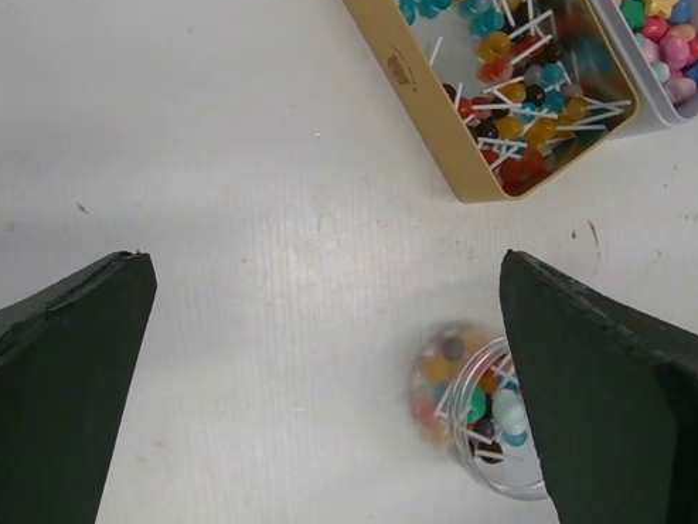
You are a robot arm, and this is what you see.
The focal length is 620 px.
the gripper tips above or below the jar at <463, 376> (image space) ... Above
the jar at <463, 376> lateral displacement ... Right: 7.0 centimetres
